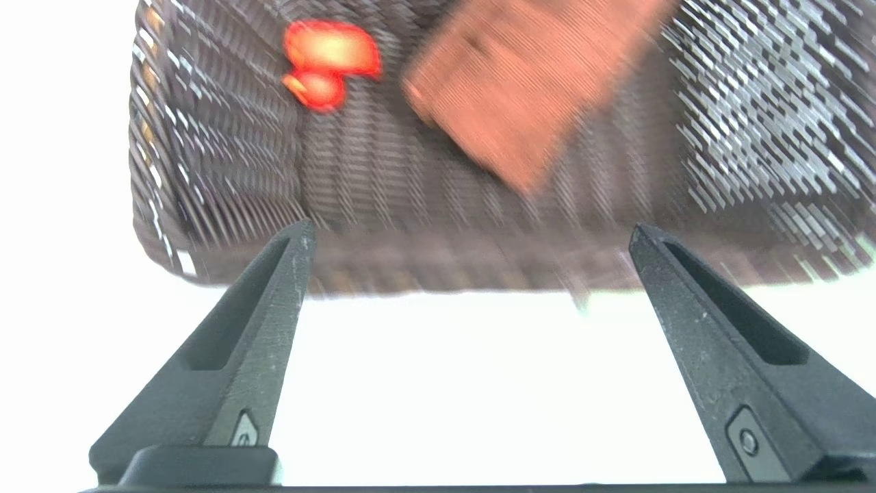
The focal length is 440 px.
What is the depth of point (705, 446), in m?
0.246
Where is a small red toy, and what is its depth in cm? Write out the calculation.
Pixel: (332, 48)
Edges: (292, 65), (381, 67)
Size in the image = √((381 − 292)² + (67 − 65)²) = 89 px
Physical size ≈ 5.4 cm
Distance = focal length × physical size / size in the image = 440 × 5.4 / 89 = 26.7 cm
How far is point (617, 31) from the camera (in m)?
0.210
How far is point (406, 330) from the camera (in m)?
0.261
